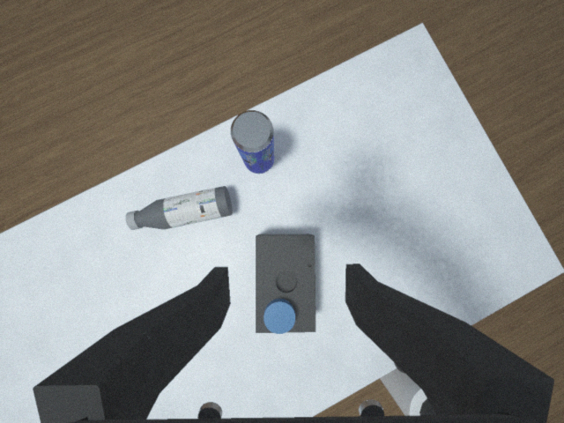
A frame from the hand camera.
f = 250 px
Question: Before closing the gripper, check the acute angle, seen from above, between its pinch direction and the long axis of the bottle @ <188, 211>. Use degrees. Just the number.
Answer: 11

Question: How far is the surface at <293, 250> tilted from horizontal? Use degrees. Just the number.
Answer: 0

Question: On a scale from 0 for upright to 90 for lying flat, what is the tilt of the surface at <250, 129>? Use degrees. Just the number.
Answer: 90

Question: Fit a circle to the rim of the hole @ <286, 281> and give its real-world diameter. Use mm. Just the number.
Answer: 31

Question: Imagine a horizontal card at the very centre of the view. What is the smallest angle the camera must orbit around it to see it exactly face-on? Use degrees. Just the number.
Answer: 4

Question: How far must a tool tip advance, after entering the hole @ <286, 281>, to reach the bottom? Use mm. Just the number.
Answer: 9

